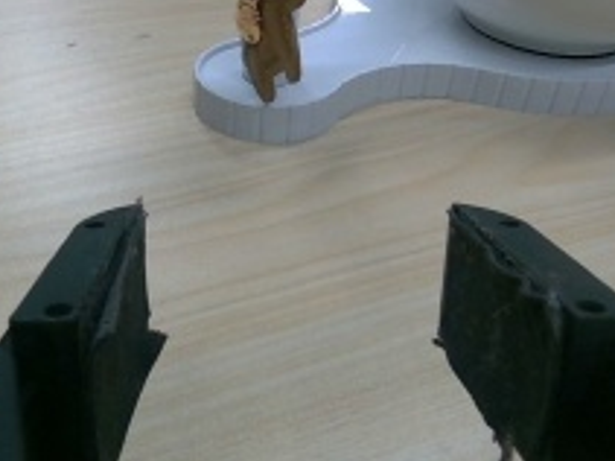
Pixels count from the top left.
Camera-to-surface at x=572, y=199 range?
(A) 222 millimetres
(B) 129 millimetres
(C) 658 millimetres
(D) 382 millimetres
Answer: (A) 222 millimetres
Need depth of the brown charm at x=272, y=18 from the camera.
(A) 819 millimetres
(B) 215 millimetres
(C) 420 millimetres
(D) 110 millimetres
Answer: (B) 215 millimetres
please estimate depth for the surface at x=292, y=144
(A) 109 millimetres
(B) 230 millimetres
Answer: (B) 230 millimetres
Could you estimate how far the surface at x=263, y=217 is from the camera?
(A) 313 millimetres
(B) 782 millimetres
(C) 495 millimetres
(D) 198 millimetres
Answer: (D) 198 millimetres
Could you estimate how far the surface at x=590, y=86 is from the camera?
(A) 169 millimetres
(B) 622 millimetres
(C) 403 millimetres
(D) 261 millimetres
Answer: (D) 261 millimetres
From where the camera stands, is the surface at x=330, y=351 or the surface at x=552, y=27 closer?
(A) the surface at x=552, y=27
(B) the surface at x=330, y=351
Answer: (B) the surface at x=330, y=351
Compute the depth of the surface at x=298, y=293 in camera coordinates.
(A) 358 millimetres
(B) 176 millimetres
Answer: (B) 176 millimetres
Next, the distance between the surface at x=590, y=86 and the brown charm at x=272, y=18.
(A) 133 millimetres
(B) 91 millimetres
Answer: (A) 133 millimetres
